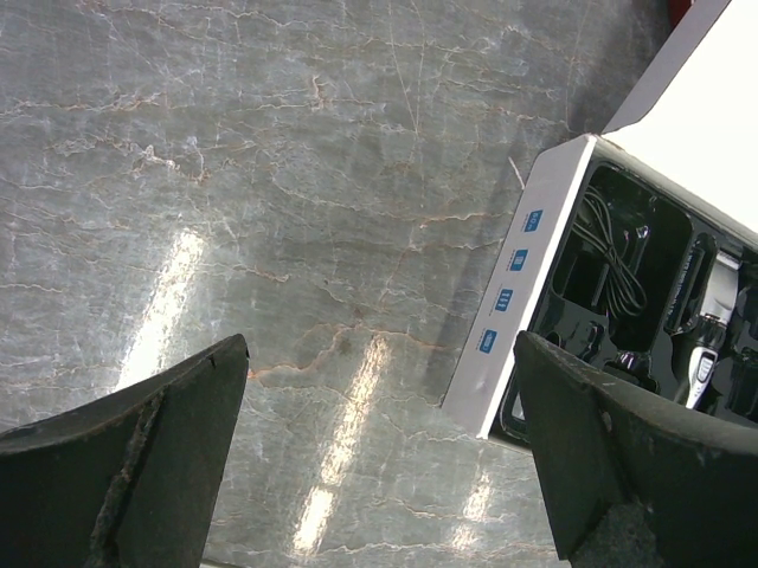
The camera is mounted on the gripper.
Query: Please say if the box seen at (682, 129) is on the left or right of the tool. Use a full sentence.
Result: The side of the gripper that the box seen at (682, 129) is on is the right.
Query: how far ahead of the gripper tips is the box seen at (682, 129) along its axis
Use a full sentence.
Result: The approach-axis offset between the TCP and the box seen at (682, 129) is 17.2 centimeters.
